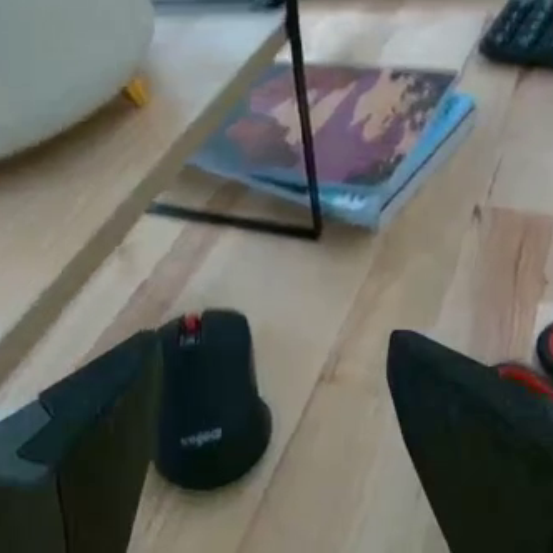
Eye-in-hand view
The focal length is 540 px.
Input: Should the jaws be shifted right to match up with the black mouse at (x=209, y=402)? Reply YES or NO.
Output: NO
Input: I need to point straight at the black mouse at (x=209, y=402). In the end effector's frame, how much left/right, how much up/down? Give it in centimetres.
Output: 1.9 left; 9.4 down
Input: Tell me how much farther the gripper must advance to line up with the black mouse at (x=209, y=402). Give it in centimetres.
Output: 11.8
